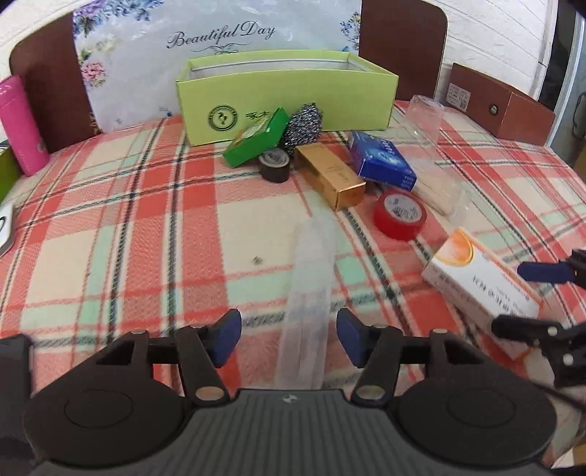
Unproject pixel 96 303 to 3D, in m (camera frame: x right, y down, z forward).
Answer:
(-0.149, 0.043, 0.169)

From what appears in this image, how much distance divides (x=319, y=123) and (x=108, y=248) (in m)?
0.259

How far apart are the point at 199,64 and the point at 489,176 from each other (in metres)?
0.475

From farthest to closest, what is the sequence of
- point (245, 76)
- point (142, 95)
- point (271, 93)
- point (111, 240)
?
point (142, 95) > point (271, 93) > point (245, 76) > point (111, 240)

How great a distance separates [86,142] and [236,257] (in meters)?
0.391

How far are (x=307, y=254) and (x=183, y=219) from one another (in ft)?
0.374

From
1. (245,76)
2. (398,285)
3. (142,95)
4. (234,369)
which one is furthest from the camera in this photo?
(142,95)

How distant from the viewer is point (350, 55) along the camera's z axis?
0.376m

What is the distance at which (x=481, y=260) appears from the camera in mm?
182

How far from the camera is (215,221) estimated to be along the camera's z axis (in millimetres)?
228

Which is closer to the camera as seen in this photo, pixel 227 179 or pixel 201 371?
pixel 201 371

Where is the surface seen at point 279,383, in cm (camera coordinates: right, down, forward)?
(-0.5, 7.6, 14.0)

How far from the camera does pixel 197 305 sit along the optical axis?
17.6cm

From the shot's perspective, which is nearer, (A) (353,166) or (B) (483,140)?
(A) (353,166)

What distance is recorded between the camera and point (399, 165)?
237mm

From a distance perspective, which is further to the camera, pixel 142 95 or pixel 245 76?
pixel 142 95

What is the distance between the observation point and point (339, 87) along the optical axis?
0.285 m

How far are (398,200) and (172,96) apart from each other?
391 millimetres

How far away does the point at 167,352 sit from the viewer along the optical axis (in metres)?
0.087

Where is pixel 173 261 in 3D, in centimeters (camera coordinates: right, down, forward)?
(-9.0, 1.1, 19.9)

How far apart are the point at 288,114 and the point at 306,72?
58 millimetres

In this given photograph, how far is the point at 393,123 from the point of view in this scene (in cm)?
37.4

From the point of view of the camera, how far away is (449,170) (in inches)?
12.06
